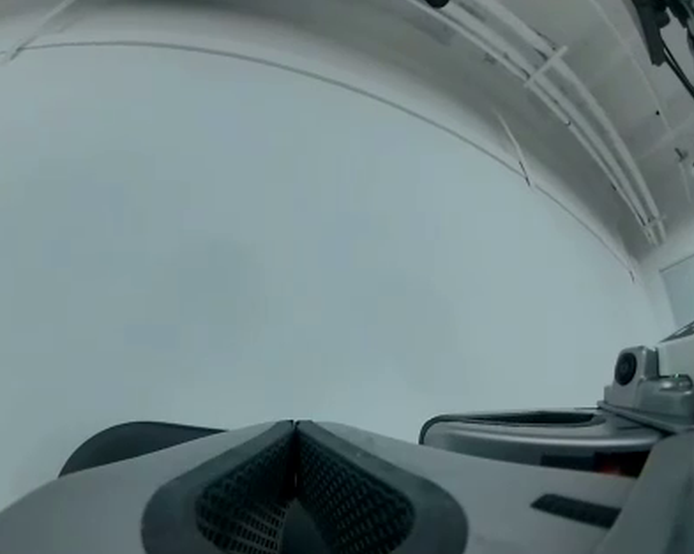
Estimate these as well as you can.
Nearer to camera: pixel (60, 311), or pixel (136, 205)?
pixel (60, 311)

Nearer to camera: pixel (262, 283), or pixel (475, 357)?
pixel (262, 283)

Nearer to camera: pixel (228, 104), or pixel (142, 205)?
pixel (142, 205)

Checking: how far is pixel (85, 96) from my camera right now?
~48.3 cm

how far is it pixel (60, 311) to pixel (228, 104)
~71.8 cm

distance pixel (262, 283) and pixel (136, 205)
~32.9 cm

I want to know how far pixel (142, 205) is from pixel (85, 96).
~52.8 cm

